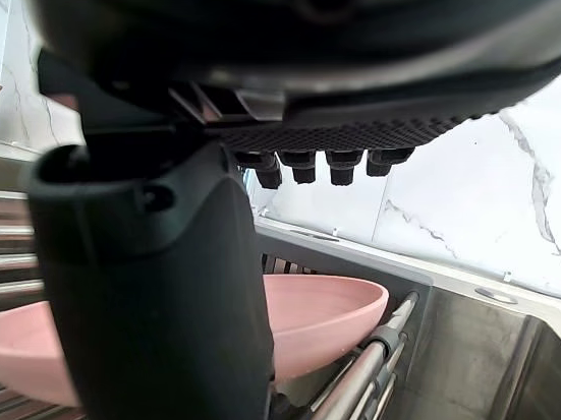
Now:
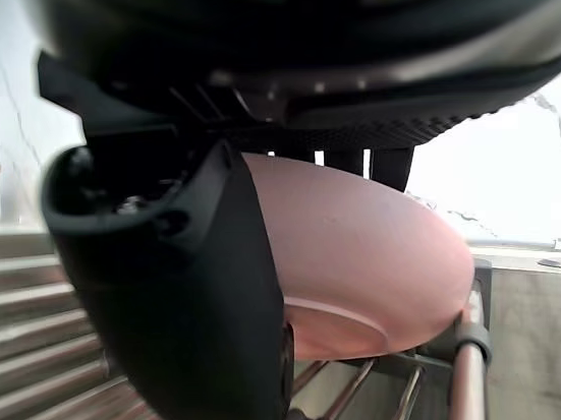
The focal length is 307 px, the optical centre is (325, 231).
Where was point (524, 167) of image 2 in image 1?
[494, 201]
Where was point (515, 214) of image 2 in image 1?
[477, 242]
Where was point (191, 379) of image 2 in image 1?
on the gripper
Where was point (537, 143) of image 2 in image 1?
[510, 182]
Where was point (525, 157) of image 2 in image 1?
[497, 192]
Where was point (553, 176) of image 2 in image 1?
[517, 215]
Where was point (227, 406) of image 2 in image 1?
on the gripper
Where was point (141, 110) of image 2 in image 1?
on the gripper
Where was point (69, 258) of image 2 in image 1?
on the gripper
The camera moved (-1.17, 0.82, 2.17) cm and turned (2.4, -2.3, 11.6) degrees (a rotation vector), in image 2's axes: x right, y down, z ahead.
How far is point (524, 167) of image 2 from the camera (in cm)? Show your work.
Match in image 1: (494, 201)
Lens distortion: small
Corrected for the turn = (494, 201) rotated by (-2.4, 2.3, -11.6) degrees = (501, 178)
Shift in x = 501 − 524 = -23 px
Pixels from centre = 501 − 325 = 176 px
Depth = (focal length × move right − pixels from centre × move ahead) ÷ shift = (307 × (-1.17) − 176 × 2.17) ÷ (-23) = (-359.19 − 381.92) ÷ (-23) = -741.11 ÷ (-23) = 32.2 cm
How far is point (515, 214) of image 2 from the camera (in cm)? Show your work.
Match in image 1: (477, 242)
Lens distortion: small
Corrected for the turn = (477, 242) rotated by (-2.4, 2.3, -11.6) degrees = (493, 222)
Shift in x = 493 − 515 = -22 px
Pixels from centre = 493 − 325 = 168 px
Depth = (focal length × move right − pixels from centre × move ahead) ÷ shift = (307 × (-1.17) − 168 × 2.17) ÷ (-22) = (-359.19 − 364.56) ÷ (-22) = -723.75 ÷ (-22) = 32.9 cm
